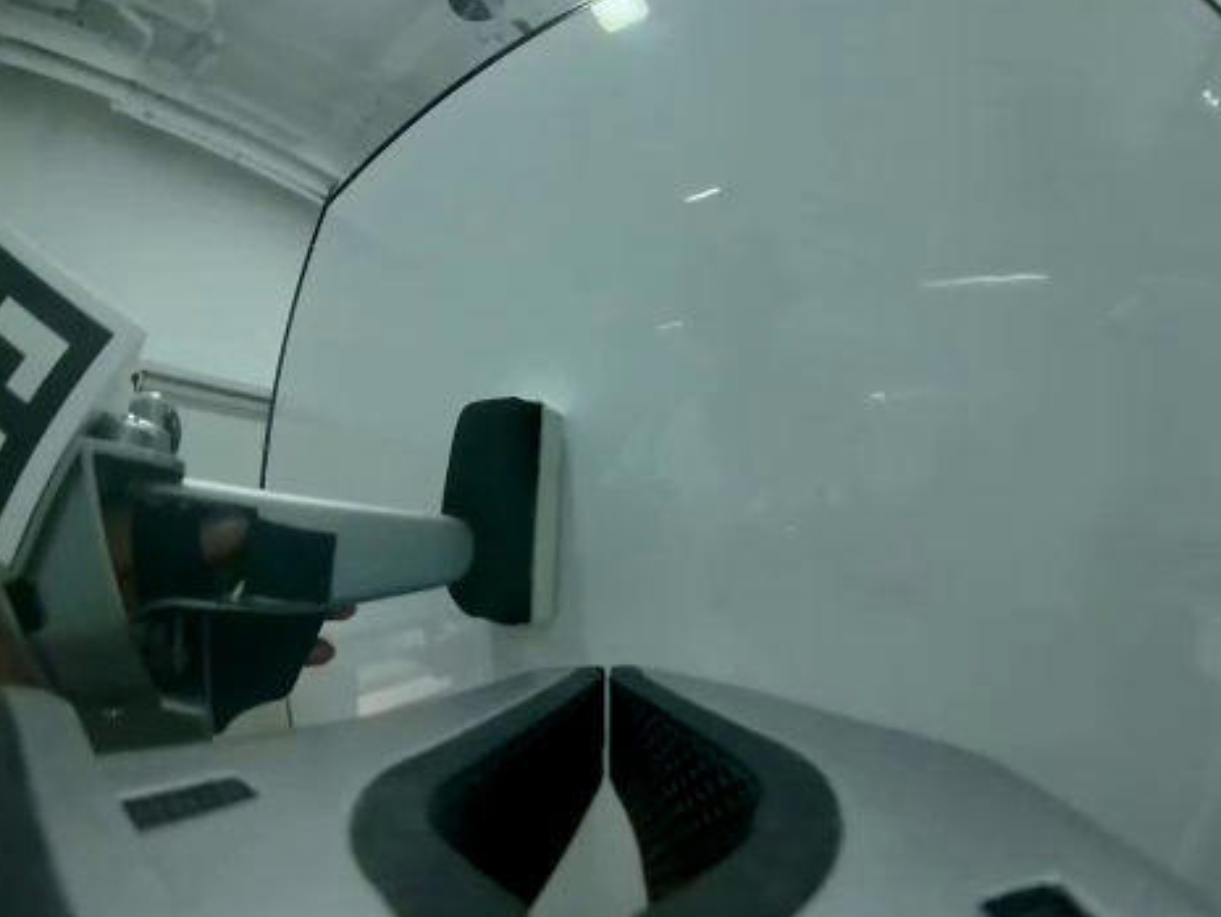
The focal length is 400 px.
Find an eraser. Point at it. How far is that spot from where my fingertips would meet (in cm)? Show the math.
Where the fingertips would meet: at (572, 659), depth ≈ 10.7 cm
Eraser: at (500, 516), depth ≈ 17.5 cm
Forward = object depth - fingertip depth = 17.5 - 10.7 = 6.8 cm
Right of the fingertips ≈ -3.7 cm
Down from the fingertips ≈ -3.3 cm
Distance = sqrt(forward^2 + right^2 + down^2) = sqrt(6.8^2 + (-3.7)^2 + (-3.3)^2) = 8.4 cm
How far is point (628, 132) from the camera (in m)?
0.207
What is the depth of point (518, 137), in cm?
26.6
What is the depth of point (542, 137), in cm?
24.9
